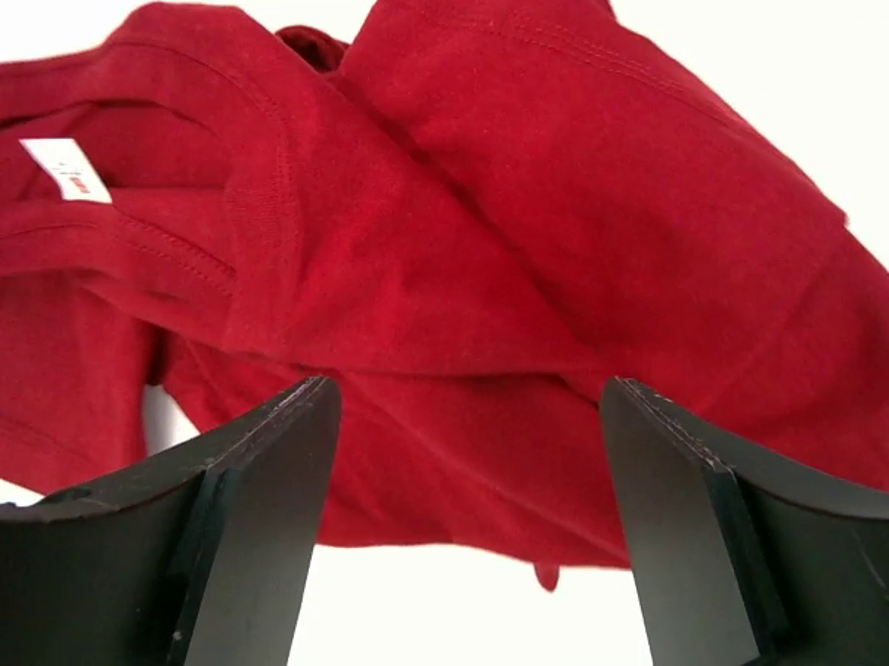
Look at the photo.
In the photo, does the white label located at <61, 157> appear to the left of the hand? yes
In gripper-forward terms, how far away is the white label located at <61, 157> from the tips? (in centimeters) Just the number. 10.0
